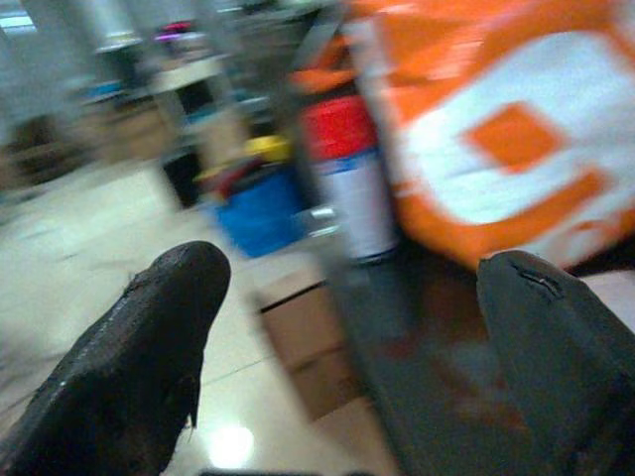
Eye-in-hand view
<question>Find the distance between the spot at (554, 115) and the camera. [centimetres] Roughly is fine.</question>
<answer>About 32 cm.</answer>
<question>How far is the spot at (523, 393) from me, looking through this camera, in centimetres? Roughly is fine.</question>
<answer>About 8 cm.</answer>
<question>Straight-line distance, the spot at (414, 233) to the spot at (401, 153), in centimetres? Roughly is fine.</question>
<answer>About 11 cm.</answer>
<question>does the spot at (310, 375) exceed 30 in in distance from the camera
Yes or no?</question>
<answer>Yes.</answer>
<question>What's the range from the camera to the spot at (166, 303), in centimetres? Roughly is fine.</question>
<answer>About 7 cm.</answer>
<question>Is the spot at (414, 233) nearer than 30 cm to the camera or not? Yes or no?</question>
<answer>No.</answer>
